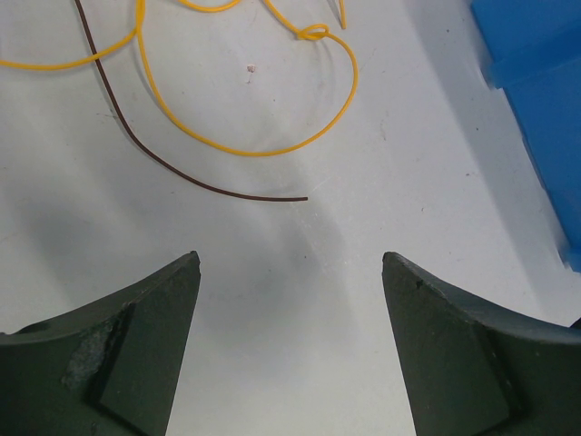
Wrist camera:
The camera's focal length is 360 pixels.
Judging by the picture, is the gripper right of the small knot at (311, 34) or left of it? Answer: left
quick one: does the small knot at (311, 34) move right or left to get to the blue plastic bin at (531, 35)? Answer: right
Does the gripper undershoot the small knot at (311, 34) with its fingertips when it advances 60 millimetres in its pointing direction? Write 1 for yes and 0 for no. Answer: 1
